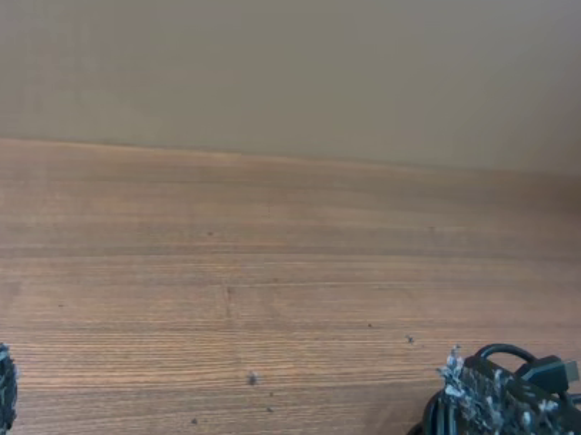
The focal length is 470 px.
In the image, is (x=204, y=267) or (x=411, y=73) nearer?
(x=204, y=267)

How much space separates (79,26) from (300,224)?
0.340m

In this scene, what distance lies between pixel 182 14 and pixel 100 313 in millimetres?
364

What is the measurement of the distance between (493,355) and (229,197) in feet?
0.982

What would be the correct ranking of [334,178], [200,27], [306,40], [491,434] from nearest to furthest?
[491,434] → [200,27] → [306,40] → [334,178]

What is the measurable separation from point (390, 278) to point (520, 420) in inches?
14.57

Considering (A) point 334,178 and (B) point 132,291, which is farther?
(A) point 334,178

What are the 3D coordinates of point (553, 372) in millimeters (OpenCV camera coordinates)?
(154, 92, 290)

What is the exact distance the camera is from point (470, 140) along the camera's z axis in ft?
2.345

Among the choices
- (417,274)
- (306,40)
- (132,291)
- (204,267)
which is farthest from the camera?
(306,40)

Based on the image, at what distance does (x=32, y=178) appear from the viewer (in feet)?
1.559

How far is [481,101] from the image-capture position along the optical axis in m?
0.683

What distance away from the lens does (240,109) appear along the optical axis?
23.80 inches

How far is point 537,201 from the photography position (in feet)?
2.221

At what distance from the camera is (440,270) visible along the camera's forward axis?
0.476 metres

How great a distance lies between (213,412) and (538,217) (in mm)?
519

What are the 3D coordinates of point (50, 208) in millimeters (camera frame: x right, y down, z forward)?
(-237, -8, 435)

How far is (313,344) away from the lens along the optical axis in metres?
0.353

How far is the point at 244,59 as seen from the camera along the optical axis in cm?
57.2

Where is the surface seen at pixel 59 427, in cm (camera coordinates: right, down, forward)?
(-13.2, 12.0, 25.2)

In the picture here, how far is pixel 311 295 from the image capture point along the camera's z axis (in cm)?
40.1

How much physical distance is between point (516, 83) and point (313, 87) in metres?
0.295

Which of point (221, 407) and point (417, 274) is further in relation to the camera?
point (417, 274)
